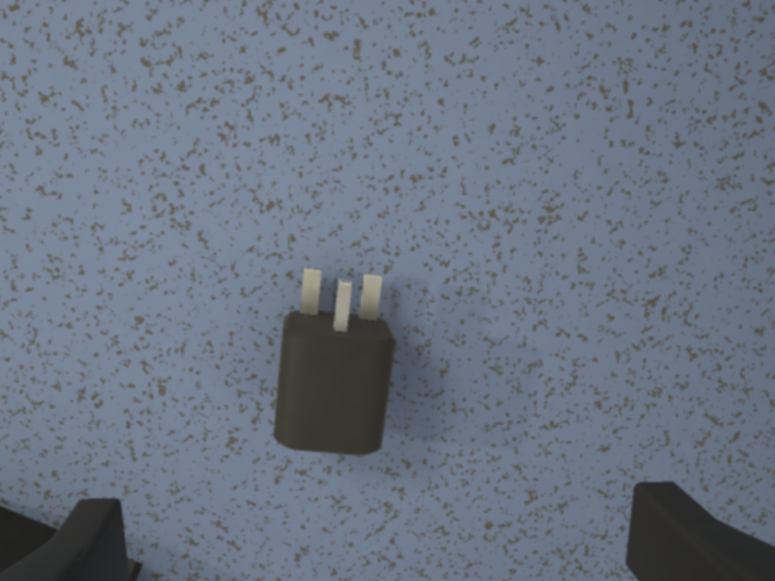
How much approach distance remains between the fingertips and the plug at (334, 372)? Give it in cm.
9.8
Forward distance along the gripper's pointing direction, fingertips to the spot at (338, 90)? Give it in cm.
13.3
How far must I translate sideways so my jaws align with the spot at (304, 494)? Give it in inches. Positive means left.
0.6
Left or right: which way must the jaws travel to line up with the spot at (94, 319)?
left
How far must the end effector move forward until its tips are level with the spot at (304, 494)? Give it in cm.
13.5
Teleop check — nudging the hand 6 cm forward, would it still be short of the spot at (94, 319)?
Yes
